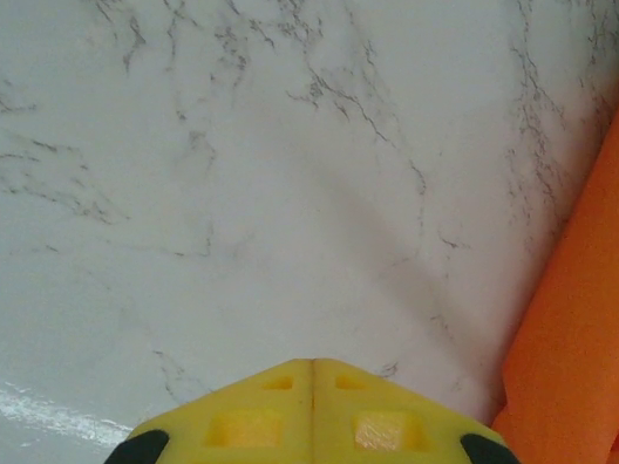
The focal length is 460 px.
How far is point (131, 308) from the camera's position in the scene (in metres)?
0.157

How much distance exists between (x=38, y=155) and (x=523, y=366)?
24.8cm

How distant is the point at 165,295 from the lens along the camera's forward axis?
6.37 inches

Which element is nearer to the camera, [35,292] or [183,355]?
[35,292]

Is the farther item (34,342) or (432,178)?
(432,178)

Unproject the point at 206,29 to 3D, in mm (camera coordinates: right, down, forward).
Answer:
(-32, -64, 145)

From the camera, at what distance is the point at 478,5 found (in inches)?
7.66

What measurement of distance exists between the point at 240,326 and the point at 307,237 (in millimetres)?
44

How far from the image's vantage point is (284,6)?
6.10 inches

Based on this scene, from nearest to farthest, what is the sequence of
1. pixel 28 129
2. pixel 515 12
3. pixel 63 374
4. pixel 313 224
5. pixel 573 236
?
1. pixel 28 129
2. pixel 63 374
3. pixel 313 224
4. pixel 515 12
5. pixel 573 236

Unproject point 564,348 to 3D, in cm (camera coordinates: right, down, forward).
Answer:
(12.8, 5.9, 22.8)

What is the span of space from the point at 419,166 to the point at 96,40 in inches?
5.23

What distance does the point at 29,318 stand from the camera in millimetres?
142

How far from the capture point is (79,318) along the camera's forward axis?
5.87 inches

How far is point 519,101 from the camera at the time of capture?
0.222 metres

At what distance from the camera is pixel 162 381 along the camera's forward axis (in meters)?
0.170

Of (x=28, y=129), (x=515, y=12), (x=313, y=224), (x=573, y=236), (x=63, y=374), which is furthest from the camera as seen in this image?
(x=573, y=236)

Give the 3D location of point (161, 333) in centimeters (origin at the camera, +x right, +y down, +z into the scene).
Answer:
(-5.3, 3.7, 16.4)

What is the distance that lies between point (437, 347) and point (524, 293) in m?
0.068

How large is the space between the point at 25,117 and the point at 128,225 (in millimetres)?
42

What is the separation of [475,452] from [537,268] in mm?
236

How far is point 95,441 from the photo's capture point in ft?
0.535

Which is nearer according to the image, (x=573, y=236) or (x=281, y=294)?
(x=281, y=294)
